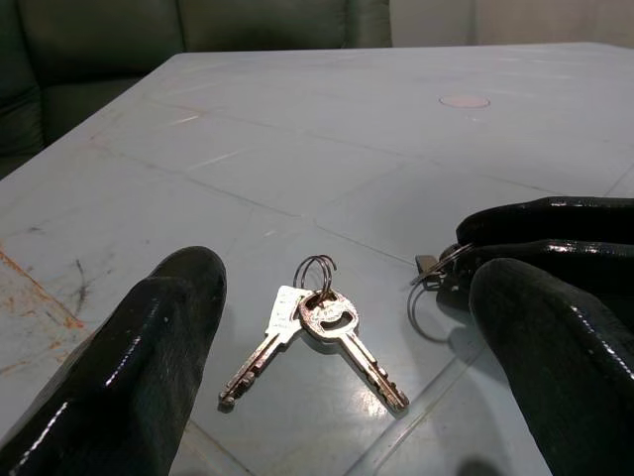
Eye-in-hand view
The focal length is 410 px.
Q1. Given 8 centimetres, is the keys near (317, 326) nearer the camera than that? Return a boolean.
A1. False

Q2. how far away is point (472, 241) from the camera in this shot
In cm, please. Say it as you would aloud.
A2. Fifteen centimetres

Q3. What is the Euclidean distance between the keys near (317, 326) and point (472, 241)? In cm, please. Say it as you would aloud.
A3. Seven centimetres

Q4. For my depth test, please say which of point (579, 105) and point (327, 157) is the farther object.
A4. Point (579, 105)

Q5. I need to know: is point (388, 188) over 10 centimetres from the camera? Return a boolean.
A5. True

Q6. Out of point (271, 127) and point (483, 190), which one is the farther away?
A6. Point (271, 127)

